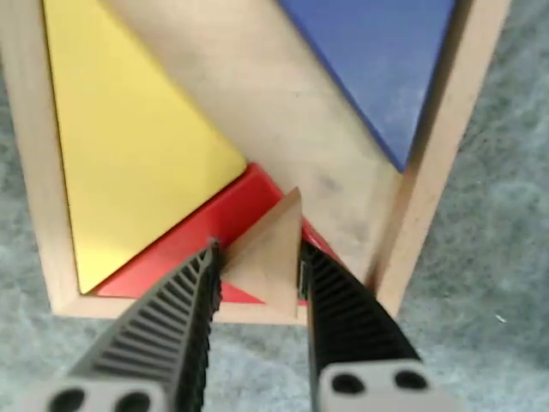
Compute the depth of the yellow triangle at pixel column 129, row 129 in camera coordinates. 0.11 m
Calculate the distance from the square wooden tray at pixel column 437, row 154 to the small tan triangle at pixel column 267, row 249. 0.06 m
Checking: how far is the square wooden tray at pixel column 437, row 154 from my camera right now? 0.11 m
